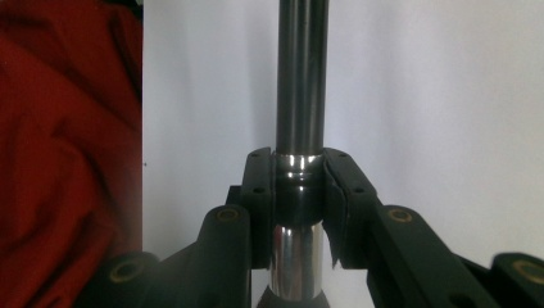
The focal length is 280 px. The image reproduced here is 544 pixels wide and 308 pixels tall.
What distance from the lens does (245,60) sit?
18.6 cm

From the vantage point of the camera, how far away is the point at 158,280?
54 mm

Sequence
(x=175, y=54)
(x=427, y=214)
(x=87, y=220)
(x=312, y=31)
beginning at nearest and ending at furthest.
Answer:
(x=312, y=31) → (x=427, y=214) → (x=175, y=54) → (x=87, y=220)

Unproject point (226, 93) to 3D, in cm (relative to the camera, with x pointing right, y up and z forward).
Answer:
(-3.0, 4.0, 18.6)

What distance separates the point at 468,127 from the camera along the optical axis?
0.554ft

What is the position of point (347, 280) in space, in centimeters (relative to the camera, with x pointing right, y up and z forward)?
(4.6, -7.7, 16.8)

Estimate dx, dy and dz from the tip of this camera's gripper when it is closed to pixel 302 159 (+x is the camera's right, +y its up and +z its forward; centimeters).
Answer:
(0.0, 0.5, -3.2)

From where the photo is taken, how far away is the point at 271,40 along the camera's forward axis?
186 millimetres

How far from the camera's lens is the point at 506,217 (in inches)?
6.40

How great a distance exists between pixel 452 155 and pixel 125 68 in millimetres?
257

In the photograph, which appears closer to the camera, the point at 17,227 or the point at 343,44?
the point at 343,44

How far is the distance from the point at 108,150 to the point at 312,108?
20.0 centimetres

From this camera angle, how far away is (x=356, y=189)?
72 mm

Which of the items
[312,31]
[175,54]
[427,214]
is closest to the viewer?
[312,31]

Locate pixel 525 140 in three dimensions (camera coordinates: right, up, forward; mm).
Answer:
(151, 8, 165)

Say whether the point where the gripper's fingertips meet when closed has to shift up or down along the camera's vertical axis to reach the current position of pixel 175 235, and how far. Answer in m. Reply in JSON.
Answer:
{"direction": "down", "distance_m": 0.047}

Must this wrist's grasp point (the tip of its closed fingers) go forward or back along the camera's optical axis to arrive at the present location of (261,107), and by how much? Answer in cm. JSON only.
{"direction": "forward", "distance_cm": 7.0}

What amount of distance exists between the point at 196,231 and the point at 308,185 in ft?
0.40

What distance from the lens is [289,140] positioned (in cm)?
7.9

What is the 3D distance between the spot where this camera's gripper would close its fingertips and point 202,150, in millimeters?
91

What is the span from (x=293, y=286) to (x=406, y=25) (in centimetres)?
17.2

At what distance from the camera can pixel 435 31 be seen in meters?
0.18

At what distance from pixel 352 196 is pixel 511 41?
0.18 metres

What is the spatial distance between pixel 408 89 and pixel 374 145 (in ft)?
0.14

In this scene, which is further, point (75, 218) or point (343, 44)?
point (75, 218)

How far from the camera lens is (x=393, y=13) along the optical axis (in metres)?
0.18
